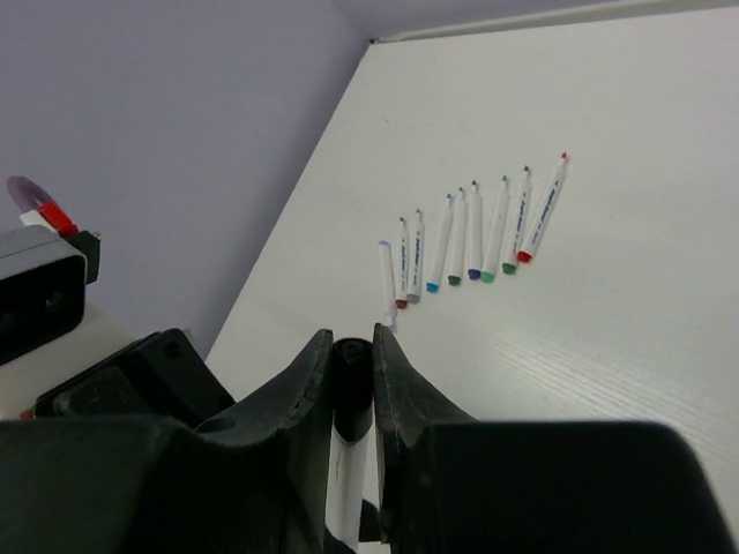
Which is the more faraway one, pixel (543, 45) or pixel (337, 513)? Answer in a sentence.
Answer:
That would be pixel (543, 45).
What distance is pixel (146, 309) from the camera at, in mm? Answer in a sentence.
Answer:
I'd say 644mm.
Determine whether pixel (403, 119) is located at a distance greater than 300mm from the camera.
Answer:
Yes.
